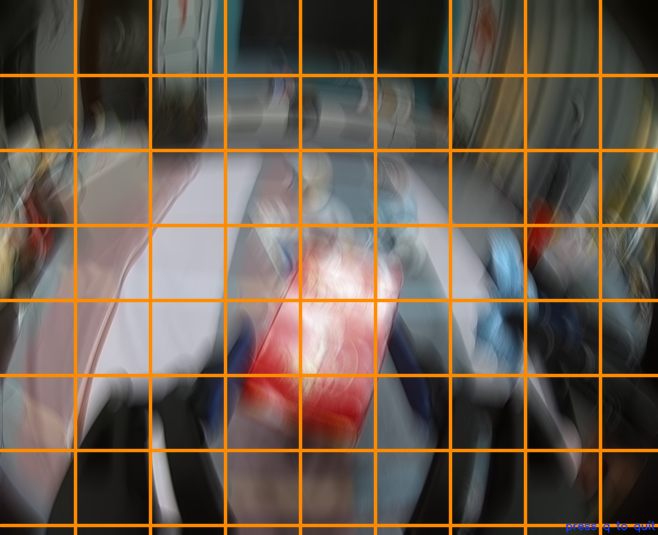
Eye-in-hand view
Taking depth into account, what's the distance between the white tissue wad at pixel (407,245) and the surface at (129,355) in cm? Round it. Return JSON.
{"result_cm": 37}

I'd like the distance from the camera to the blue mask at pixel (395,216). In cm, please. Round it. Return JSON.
{"result_cm": 36}

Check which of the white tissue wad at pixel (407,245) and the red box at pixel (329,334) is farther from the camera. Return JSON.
{"result": "white tissue wad"}

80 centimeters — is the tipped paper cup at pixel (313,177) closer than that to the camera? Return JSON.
{"result": true}

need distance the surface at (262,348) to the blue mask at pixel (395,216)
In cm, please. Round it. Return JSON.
{"result_cm": 31}

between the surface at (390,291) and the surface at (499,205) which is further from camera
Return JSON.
{"result": "surface at (499,205)"}

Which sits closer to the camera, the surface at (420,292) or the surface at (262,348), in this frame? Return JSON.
{"result": "surface at (262,348)"}

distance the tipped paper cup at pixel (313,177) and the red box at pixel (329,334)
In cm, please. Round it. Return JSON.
{"result_cm": 35}

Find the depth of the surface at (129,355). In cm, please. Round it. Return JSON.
{"result_cm": 20}

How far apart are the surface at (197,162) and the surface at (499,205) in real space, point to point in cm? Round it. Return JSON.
{"result_cm": 206}

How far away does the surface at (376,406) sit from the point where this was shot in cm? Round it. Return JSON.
{"result_cm": 20}

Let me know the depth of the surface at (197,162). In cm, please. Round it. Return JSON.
{"result_cm": 50}

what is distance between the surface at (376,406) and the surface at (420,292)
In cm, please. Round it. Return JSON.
{"result_cm": 16}

